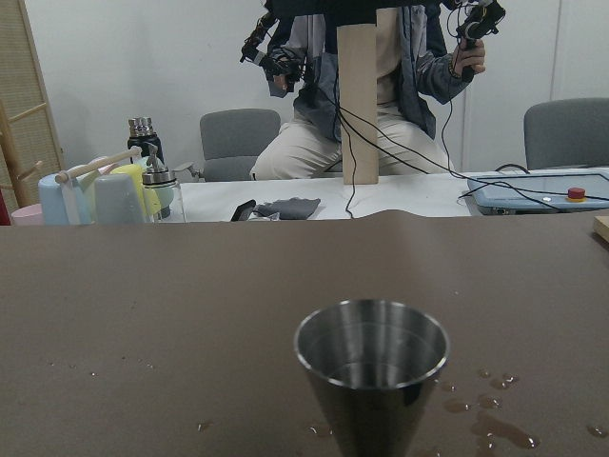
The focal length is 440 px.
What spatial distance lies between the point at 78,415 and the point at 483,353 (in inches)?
10.69

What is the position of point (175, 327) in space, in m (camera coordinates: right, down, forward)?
(-0.108, 0.081, 0.370)

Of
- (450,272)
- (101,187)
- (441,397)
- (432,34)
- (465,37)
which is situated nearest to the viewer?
(441,397)

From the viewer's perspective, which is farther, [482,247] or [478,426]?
[482,247]

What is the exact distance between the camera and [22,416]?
28.1cm

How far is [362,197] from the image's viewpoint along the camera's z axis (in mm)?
1069

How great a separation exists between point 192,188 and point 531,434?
1.157 meters

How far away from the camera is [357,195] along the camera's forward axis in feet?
3.578

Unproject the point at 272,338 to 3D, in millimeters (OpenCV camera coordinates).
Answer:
(-25, 84, 345)

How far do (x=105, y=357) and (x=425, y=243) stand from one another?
343mm

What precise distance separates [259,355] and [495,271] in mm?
243

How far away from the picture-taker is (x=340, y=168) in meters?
1.558

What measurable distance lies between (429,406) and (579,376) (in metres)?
0.102

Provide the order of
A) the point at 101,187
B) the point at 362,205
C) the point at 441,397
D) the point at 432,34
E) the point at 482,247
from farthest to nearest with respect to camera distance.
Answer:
the point at 432,34 > the point at 362,205 > the point at 101,187 > the point at 482,247 > the point at 441,397

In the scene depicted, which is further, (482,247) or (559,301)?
(482,247)

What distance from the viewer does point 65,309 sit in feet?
1.355

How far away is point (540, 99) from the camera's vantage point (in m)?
2.275

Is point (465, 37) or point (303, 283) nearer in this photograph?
point (303, 283)

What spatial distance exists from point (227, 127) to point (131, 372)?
2.136 m

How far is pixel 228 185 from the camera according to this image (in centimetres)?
130.1

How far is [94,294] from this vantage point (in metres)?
0.438

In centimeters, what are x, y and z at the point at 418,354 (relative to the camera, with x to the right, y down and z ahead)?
(3.7, 4.1, 14.7)

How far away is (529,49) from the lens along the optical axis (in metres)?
2.206
